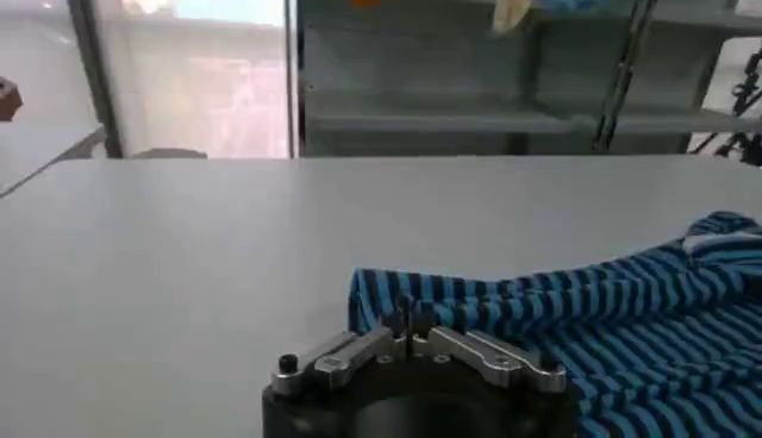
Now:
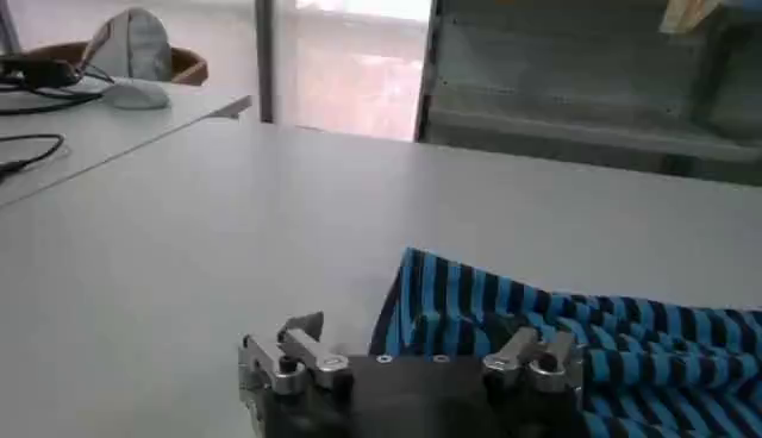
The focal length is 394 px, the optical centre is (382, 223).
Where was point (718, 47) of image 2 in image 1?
[530, 40]
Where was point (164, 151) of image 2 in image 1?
[19, 213]
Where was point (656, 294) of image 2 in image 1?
[557, 265]
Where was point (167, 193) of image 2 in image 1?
[49, 267]
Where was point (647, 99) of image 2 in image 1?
[487, 86]
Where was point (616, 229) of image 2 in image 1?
[509, 213]
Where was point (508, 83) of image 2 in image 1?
[370, 82]
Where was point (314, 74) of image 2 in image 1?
[162, 87]
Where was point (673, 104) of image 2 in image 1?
[507, 89]
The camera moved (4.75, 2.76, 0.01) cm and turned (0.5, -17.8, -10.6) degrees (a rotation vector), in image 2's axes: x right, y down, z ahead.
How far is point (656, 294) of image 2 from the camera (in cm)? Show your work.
Match in image 1: (557, 265)
Lens distortion: small
With the camera's turn undone = (557, 265) rotated by (-0.5, 17.8, 10.6) degrees = (718, 330)
Disparity in x = 718 - 656 = 62 px
Pixels from centre = 718 - 382 = 336 px
Depth = (focal length × move right - pixels from centre × move ahead) / disparity = (394 × 4.75 - 336 × 0.01) / 62 = (1871.5 - 3.36) / 62 = 1868.14 / 62 = 30.1 cm
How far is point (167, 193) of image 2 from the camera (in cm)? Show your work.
Match in image 1: (49, 267)
Lens distortion: small
With the camera's turn undone = (49, 267) rotated by (-0.5, 17.8, 10.6) degrees = (217, 221)
Disparity in x = 217 - 167 = 50 px
Pixels from centre = 217 - 382 = -165 px
Depth = (focal length × move right - pixels from centre × move ahead) / disparity = (394 × 4.75 - (-165) × 0.01) / 50 = (1871.5 - (-1.65)) / 50 = 1873.15 / 50 = 37.5 cm
